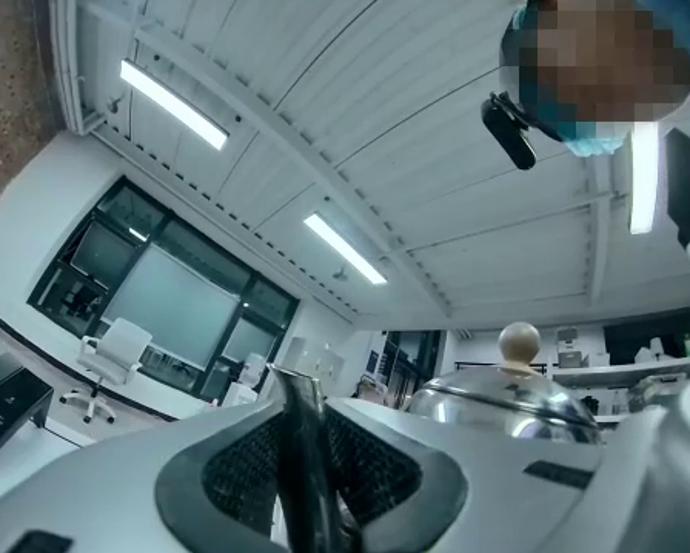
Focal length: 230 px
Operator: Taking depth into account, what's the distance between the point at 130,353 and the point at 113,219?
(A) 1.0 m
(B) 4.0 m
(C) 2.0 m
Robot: (C) 2.0 m
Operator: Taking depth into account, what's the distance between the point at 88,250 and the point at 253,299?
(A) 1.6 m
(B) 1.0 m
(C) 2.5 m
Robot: (C) 2.5 m
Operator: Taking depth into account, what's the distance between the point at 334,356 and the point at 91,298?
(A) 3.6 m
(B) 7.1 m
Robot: (A) 3.6 m
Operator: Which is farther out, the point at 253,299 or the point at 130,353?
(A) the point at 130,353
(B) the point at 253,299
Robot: (B) the point at 253,299
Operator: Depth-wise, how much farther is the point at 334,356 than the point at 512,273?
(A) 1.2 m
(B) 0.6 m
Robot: (A) 1.2 m
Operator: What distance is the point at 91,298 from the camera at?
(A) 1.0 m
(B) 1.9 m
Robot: (B) 1.9 m
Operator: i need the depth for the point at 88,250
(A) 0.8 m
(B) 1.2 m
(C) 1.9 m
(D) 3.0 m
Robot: (C) 1.9 m
